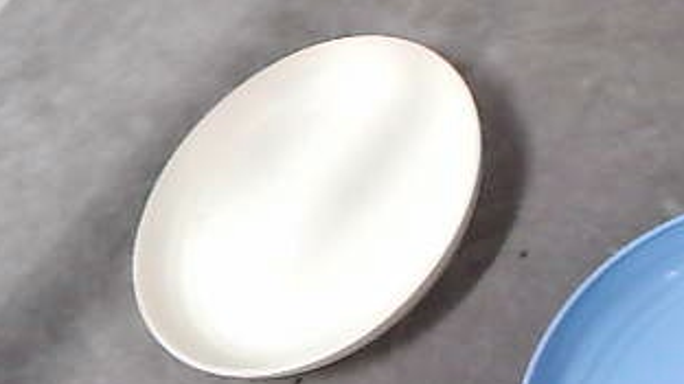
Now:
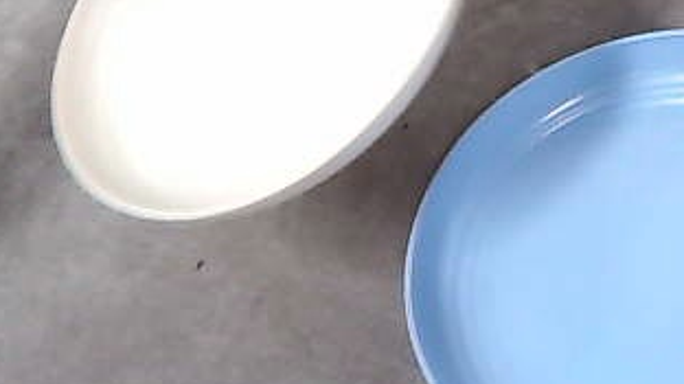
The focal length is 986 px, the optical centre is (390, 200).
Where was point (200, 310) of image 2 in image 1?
out of view
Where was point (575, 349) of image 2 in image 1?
out of view
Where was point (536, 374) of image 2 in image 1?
out of view
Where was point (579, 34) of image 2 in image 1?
out of view
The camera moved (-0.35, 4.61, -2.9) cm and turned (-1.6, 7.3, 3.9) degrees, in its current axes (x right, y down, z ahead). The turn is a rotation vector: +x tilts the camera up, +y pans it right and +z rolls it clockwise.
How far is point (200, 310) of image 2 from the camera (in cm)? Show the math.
Match in image 1: out of view, so can't triangulate
Depth by eye ≈ 46.8 cm
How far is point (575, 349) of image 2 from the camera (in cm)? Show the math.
Match in image 1: out of view, so can't triangulate
Depth by eye ≈ 38.2 cm
